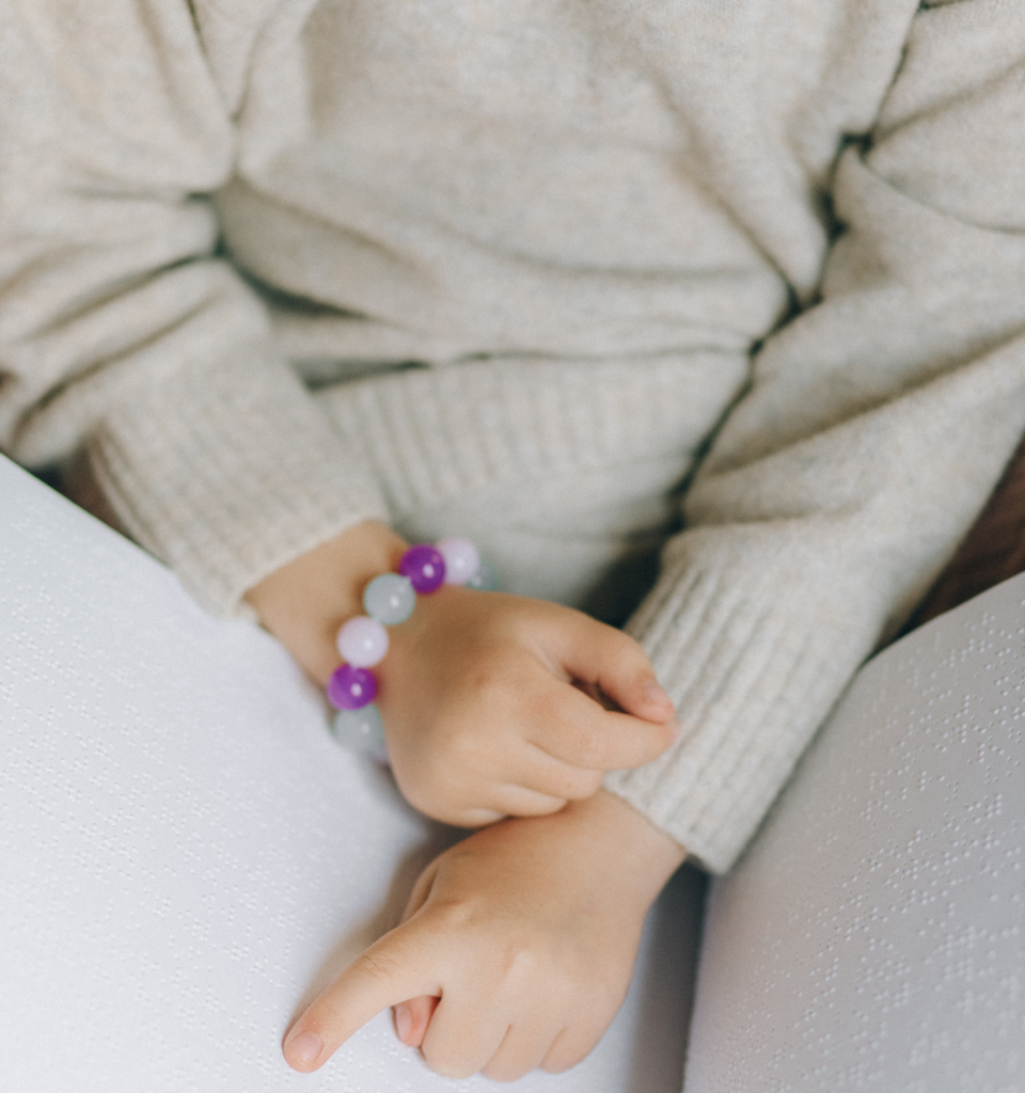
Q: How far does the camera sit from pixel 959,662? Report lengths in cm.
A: ~27.2 cm.
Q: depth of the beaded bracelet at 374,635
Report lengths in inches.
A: ~12.2 in.
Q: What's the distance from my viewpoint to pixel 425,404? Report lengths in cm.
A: ~35.0 cm.
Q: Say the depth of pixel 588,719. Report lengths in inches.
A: ~11.3 in.
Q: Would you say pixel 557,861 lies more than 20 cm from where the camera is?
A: Yes.
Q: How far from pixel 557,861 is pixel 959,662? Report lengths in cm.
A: ~9.5 cm.
